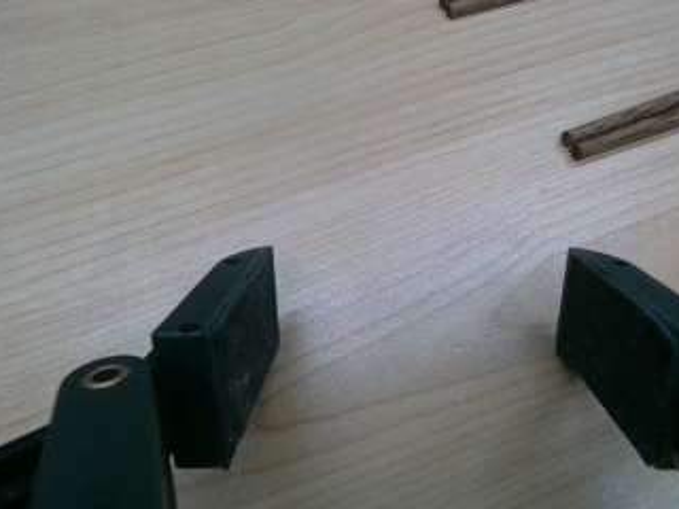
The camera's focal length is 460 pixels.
In this image, the depth of the point at (217, 141) is roughly 5.8in.
Checking the point at (565, 240) against the point at (37, 71), the one with less depth is the point at (565, 240).
Seen from the camera, the point at (480, 395) lies at a depth of 4.1in.
distance from the point at (646, 194) to the point at (480, 395) is roughly 3.1in
The direct distance between the point at (565, 240) and the point at (671, 306) works out to 2.2in.
Comparing the point at (671, 306) and the point at (646, 194), the smaller distance from the camera belongs to the point at (671, 306).
